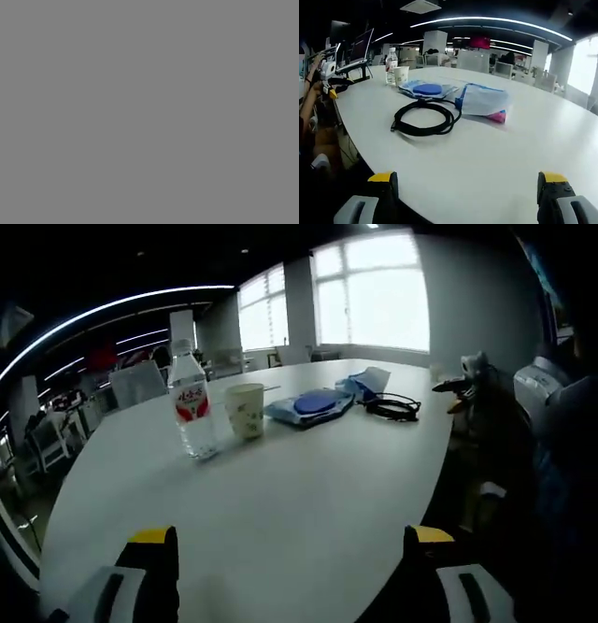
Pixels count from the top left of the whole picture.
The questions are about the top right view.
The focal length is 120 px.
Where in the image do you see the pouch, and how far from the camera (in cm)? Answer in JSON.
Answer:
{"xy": [483, 102], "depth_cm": 26.5}

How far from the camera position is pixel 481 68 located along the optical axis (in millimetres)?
1598

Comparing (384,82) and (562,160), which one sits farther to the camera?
(384,82)

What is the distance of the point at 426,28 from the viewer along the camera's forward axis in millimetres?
4589

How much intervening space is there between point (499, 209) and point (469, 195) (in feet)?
0.128

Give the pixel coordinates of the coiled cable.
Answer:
(424,118)

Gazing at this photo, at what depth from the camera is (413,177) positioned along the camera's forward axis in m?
0.130

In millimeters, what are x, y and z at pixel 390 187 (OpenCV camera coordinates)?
(-49, 58, 72)

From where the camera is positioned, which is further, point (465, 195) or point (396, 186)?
point (465, 195)

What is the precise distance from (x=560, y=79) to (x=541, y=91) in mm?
4598

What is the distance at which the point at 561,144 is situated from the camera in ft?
0.590

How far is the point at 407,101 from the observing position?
0.346 meters

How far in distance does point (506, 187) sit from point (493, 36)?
5643 millimetres

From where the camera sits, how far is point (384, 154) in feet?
0.520

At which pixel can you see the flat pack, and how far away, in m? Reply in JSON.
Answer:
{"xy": [425, 88], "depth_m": 0.409}

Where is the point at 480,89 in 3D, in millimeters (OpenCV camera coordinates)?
(83, -60, 303)

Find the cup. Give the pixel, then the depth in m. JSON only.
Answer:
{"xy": [400, 74], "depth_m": 0.455}

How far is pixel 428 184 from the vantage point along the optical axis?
4.84 inches

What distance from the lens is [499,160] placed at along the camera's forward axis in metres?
0.160

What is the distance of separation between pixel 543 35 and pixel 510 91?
17.333 ft

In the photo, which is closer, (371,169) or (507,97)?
(371,169)
